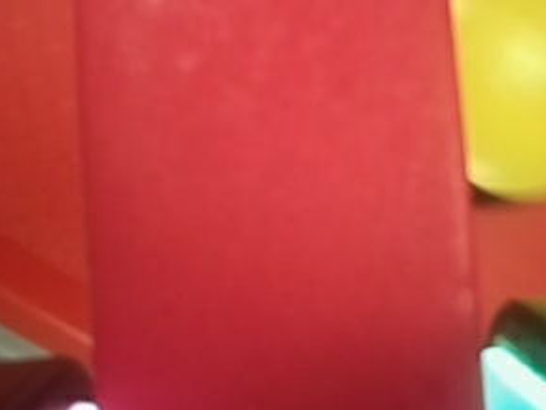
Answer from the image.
is the spot at pixel (29, 16) closer than 40 cm to the camera
[a] No
[b] Yes
b
dist the spot at pixel (29, 16) to the spot at pixel (38, 238)?
[a] 12.5 cm
[b] 6.7 cm
b
What's the camera's distance to the spot at pixel (36, 327)?
[a] 18.4 cm
[b] 11.8 cm
[c] 28.6 cm
a
How far are the spot at pixel (67, 183) and the spot at pixel (36, 327) from each other?
[a] 1.0 cm
[b] 0.5 cm
[c] 2.1 cm
[d] 4.3 cm
d
Range to the spot at pixel (38, 238)?
[a] 19.4 cm
[b] 10.5 cm
a
What is the distance between the camera and the spot at pixel (52, 10)?
[a] 32.5 cm
[b] 18.0 cm
b
For this image, determine the depth of the spot at pixel (67, 183).
[a] 19.1 cm
[b] 40.4 cm
a
